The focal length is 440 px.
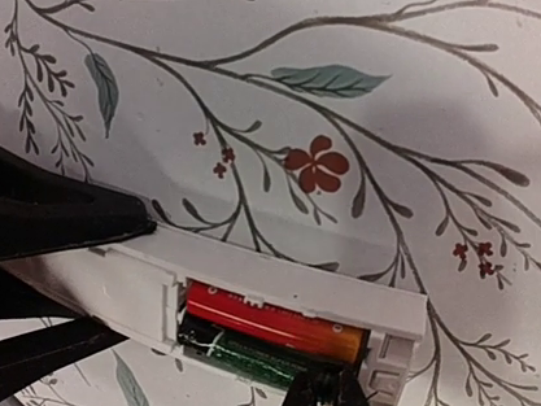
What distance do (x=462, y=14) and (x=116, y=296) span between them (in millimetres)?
114

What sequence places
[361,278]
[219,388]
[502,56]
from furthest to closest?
1. [219,388]
2. [361,278]
3. [502,56]

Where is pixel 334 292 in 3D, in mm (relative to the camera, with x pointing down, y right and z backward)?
(21, 15, -101)

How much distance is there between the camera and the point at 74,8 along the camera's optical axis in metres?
0.128

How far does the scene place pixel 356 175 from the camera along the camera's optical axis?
109mm

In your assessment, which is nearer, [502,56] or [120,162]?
[502,56]

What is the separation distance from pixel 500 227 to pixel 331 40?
0.063 m

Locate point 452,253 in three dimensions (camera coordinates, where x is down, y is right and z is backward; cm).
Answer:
(1.3, 4.5, -10.5)

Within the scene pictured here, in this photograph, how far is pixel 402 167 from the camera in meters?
0.104

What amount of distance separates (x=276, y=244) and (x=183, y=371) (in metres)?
0.061

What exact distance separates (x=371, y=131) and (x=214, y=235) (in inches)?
2.09

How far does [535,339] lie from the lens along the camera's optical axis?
102 mm

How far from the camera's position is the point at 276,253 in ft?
0.397

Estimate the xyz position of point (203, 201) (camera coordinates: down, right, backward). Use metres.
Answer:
(0.000, -0.019, -0.125)

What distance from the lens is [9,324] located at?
0.175 metres

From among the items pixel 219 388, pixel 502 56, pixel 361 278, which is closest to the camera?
pixel 502 56

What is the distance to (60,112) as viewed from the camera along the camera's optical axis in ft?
0.453

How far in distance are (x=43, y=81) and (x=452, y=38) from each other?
0.132m

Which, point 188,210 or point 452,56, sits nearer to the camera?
point 452,56

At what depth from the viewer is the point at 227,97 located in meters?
0.116

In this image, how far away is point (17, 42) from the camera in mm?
140

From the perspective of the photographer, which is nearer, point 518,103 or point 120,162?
point 518,103

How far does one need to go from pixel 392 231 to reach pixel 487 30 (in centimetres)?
5.5
